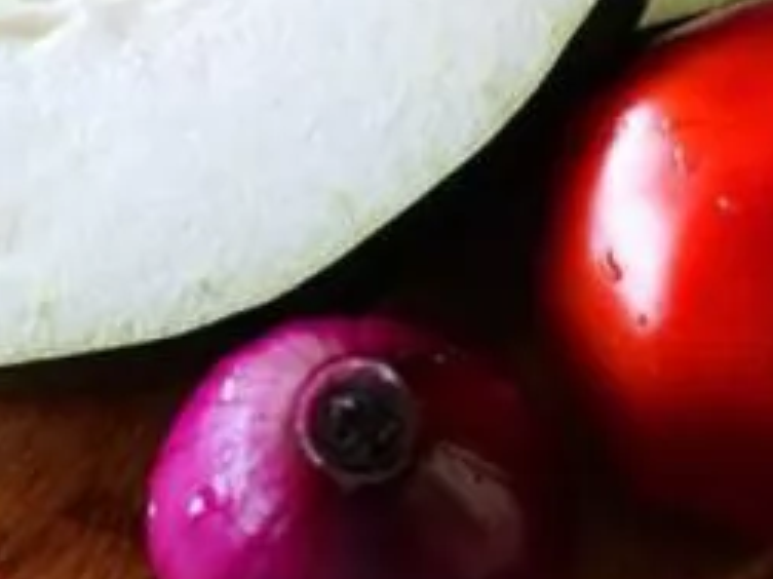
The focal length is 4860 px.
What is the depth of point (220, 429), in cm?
69.4
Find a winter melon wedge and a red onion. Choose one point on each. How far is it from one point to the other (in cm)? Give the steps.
Winter melon wedge: pixel (97, 23), depth ≈ 74.8 cm
Red onion: pixel (358, 518), depth ≈ 67.8 cm
Offset across the image ≈ 7.7 cm
Depth offset = 74.8 − 67.8 = 7.0 cm
Straight-line distance = √(offset across the image² + depth offset²) = √(7.7² + 7.0²) = 10.4 cm
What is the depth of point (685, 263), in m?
0.698
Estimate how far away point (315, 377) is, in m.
0.687
